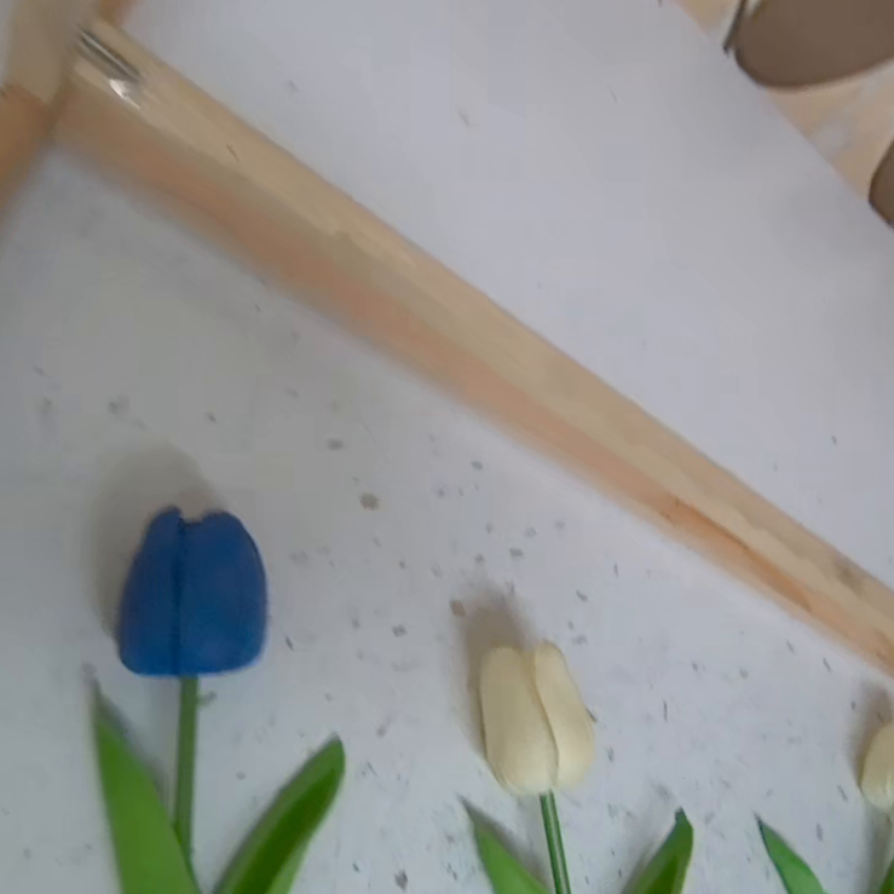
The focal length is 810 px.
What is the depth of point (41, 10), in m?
0.186
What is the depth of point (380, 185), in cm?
29.4
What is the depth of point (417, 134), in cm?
30.9
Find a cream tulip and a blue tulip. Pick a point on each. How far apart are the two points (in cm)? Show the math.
Cream tulip: at (534, 714), depth ≈ 24.4 cm
Blue tulip: at (195, 583), depth ≈ 19.6 cm
Gap in the image plane ≈ 9.6 cm
Depth gap = 24.4 - 19.6 = 4.8 cm
Total distance = sqrt(gap in the image plane^2 + depth gap^2) = sqrt(9.6^2 + 4.8^2) = 10.7 cm
